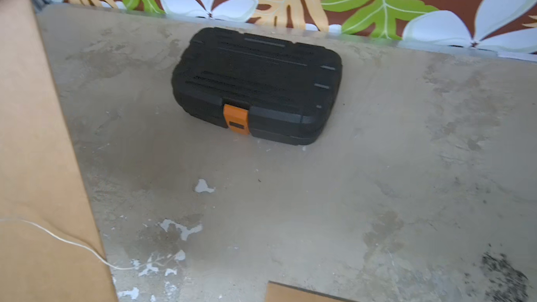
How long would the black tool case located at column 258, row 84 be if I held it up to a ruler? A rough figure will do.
About 0.25 meters.
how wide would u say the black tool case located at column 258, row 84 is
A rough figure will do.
About 0.15 meters.
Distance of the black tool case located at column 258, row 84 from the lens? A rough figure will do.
About 0.39 meters.
